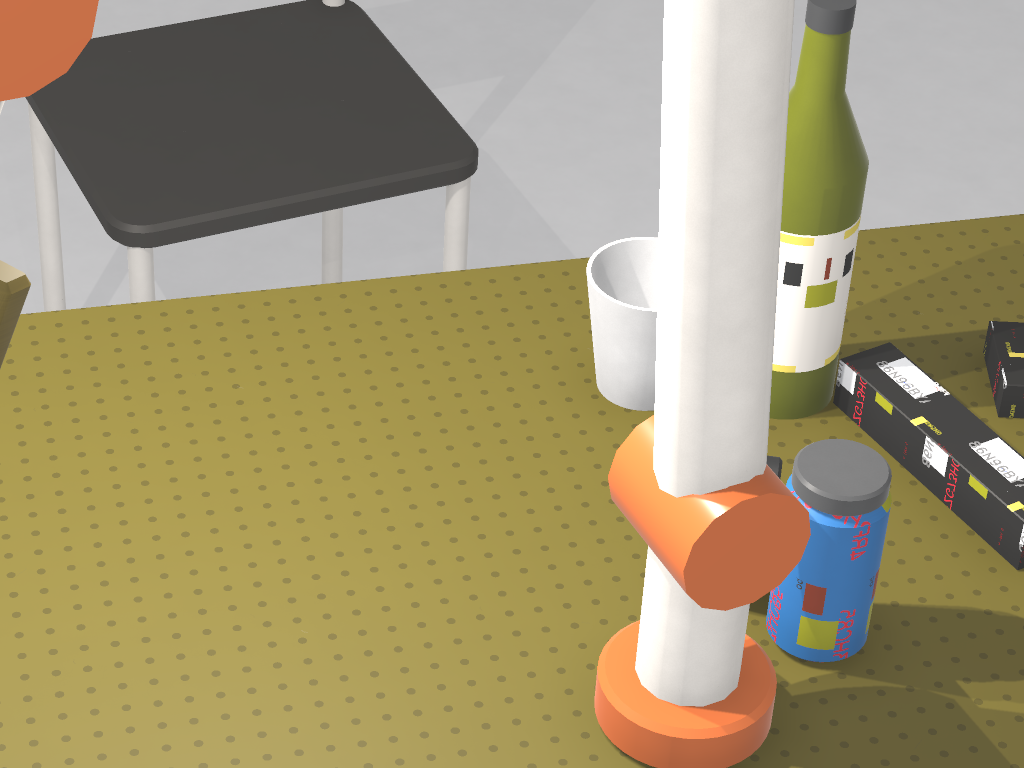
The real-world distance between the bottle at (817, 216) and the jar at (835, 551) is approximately 0.25 metres.
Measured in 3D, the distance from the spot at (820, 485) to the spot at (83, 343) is 0.56 metres.
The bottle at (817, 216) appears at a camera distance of 1.61 metres.
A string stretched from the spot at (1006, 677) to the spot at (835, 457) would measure 0.18 metres.
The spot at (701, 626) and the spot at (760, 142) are 0.32 metres apart.
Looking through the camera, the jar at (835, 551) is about 1.46 metres away.
